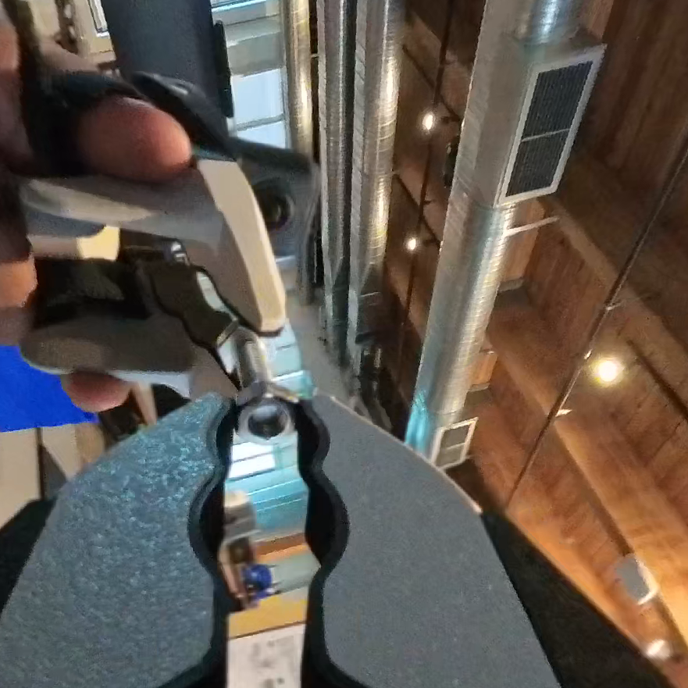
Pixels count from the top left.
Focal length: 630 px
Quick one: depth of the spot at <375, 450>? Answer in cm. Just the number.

10.4

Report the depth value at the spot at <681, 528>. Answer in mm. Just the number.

3766

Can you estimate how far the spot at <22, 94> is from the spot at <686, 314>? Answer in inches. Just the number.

134.2

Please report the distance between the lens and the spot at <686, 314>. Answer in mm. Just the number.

3174

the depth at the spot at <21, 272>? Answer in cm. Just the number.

17.9

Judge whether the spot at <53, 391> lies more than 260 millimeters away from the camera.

Yes.

